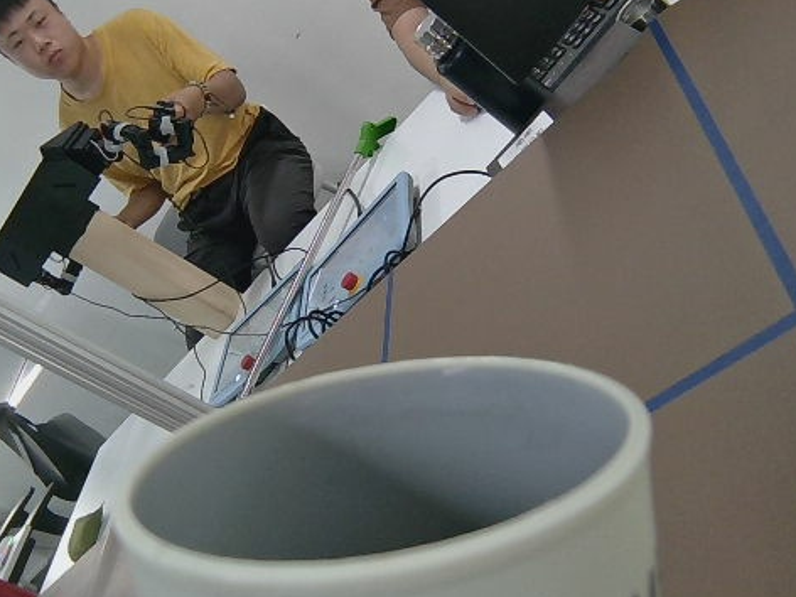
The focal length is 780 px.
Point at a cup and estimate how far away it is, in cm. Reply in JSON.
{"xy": [414, 521], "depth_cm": 16.7}
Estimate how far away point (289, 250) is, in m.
1.788
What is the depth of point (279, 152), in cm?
206.9
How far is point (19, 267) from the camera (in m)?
1.777
